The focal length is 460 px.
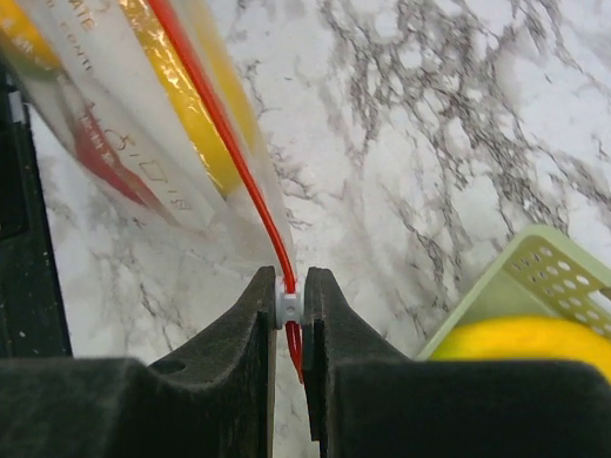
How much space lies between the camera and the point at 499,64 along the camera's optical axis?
1.390ft

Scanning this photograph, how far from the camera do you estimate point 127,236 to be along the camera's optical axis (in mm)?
398

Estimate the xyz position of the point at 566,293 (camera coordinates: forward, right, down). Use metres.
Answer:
(0.328, 0.188, 0.046)

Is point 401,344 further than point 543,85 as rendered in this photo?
No

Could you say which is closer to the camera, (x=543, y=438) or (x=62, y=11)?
(x=543, y=438)

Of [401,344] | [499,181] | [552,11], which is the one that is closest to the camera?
[401,344]

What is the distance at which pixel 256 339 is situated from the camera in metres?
0.09

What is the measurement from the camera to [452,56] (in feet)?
1.40

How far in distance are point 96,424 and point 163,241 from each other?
0.38 m

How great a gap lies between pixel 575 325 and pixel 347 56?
0.30m

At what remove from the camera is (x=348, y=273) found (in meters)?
0.38

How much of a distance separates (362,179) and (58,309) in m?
0.28

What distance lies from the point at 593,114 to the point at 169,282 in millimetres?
402

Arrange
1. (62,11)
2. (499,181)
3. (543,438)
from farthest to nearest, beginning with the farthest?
(499,181) → (62,11) → (543,438)

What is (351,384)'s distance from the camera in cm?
4.0

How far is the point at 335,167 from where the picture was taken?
405mm

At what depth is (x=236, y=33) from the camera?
1.460 ft

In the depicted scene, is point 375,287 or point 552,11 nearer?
point 375,287

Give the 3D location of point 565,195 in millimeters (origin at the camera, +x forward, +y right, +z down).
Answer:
(389, 224, -29)

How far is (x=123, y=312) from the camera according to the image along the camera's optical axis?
0.38 metres

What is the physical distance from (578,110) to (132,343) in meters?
0.44

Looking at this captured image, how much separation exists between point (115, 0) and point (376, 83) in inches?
12.10

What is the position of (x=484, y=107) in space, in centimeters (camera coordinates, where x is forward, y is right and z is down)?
(41.3, 16.3, -11.1)
